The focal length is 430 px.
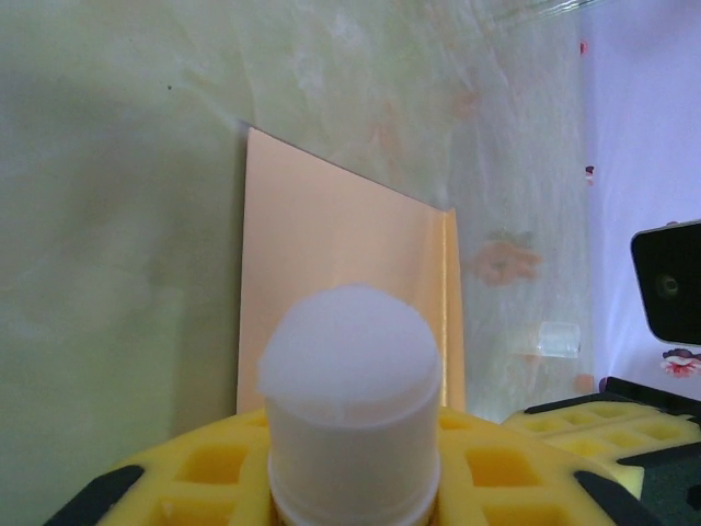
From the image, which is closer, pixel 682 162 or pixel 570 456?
pixel 570 456

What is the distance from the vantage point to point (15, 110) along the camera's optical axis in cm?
6.3

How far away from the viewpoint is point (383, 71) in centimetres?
14.9

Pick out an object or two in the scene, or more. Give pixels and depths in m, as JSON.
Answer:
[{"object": "glue stick", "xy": [351, 374], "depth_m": 0.049}]

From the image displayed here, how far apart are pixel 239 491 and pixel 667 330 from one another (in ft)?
0.52

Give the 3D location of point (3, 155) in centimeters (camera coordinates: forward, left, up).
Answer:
(6.2, 5.0, 1.6)

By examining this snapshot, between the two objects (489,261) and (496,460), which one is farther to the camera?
(489,261)

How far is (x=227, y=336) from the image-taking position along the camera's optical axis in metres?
0.09

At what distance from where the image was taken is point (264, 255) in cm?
10.1

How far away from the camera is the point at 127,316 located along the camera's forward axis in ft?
0.25

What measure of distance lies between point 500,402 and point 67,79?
9.42 inches

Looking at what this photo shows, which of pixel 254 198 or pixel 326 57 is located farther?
pixel 326 57

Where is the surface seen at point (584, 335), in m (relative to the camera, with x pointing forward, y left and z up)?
(0.496, -0.271, -0.085)

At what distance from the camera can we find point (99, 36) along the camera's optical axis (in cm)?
7.3

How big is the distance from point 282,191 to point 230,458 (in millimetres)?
62

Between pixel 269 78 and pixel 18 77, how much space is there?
54 millimetres

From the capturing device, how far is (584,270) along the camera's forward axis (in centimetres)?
51.4

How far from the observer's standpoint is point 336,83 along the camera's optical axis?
0.417 ft
